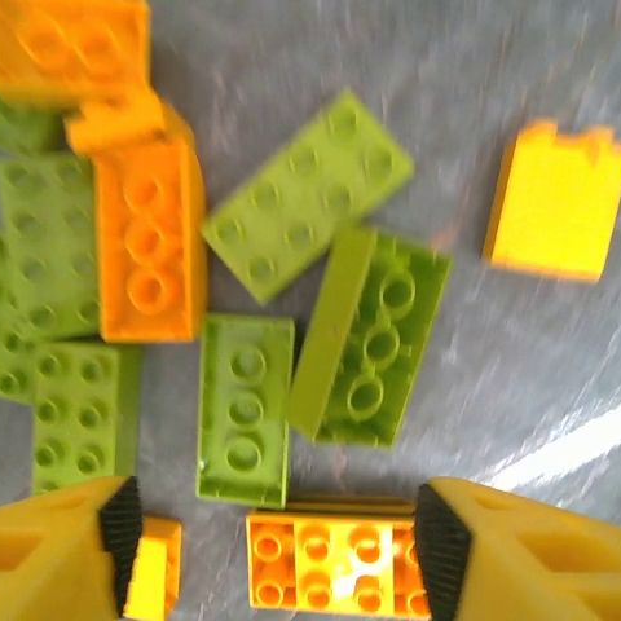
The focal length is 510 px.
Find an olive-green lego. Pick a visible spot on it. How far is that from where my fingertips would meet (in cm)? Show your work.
Where the fingertips would meet: at (278, 500), depth ≈ 9.4 cm
Olive-green lego: at (247, 349), depth ≈ 17.4 cm
Forward = object depth − fingertip depth = 17.4 − 9.4 = 8.0 cm
Right of the fingertips ≈ -0.9 cm
Down from the fingertips ≈ -2.2 cm
Distance = √(forward² + right² + down²) = √(8.0² + (-0.9)² + (-2.2)²) = 8.3 cm
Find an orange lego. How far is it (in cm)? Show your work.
Position in the image: (560, 181)
Edges: (541, 273), (571, 136)
Size in pixels = √((571 − 541)² + (273 − 136)²) = 140 px
Real size ≈ 4.1 cm
Distance from the camera = focal length × real size ÷ size in pixels = 510 × 4.1 ÷ 140 = 14.9 cm
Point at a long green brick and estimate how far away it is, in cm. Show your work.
Position in the image: (343, 164)
Edges: (229, 265), (383, 129)
Size in pixels = √((383 − 229)² + (265 − 129)²) = 205 px
Real size ≈ 6.3 cm
Distance from the camera = focal length × real size ÷ size in pixels = 510 × 6.3 ÷ 205 = 15.7 cm
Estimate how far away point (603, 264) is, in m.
0.162
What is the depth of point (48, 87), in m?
0.159
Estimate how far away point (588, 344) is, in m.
0.164
